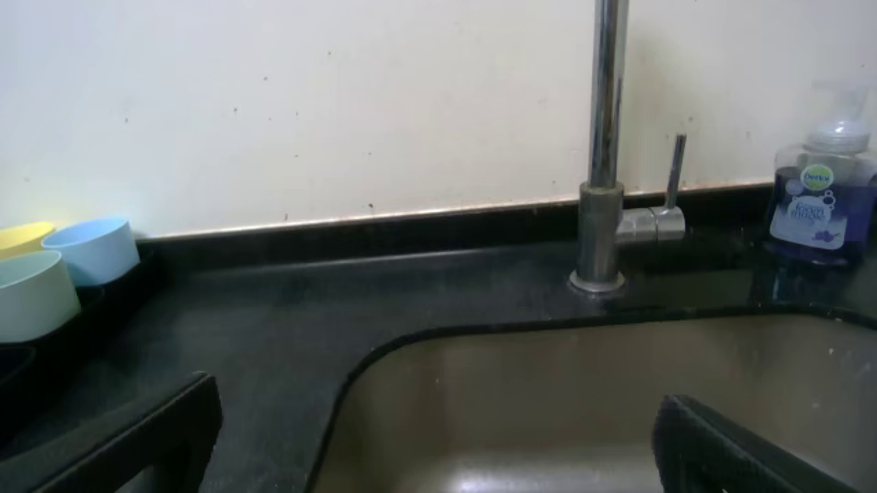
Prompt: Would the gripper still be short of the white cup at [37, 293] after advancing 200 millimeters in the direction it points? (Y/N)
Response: Y

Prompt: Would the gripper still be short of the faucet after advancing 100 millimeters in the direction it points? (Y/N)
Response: Y

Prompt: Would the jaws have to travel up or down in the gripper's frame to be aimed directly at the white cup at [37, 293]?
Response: down

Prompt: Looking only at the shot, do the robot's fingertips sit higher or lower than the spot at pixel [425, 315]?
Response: lower

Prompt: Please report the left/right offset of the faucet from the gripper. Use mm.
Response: 142 millimeters right

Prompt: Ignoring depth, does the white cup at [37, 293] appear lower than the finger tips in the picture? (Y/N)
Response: N

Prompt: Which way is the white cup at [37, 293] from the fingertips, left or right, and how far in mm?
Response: 349 millimeters left

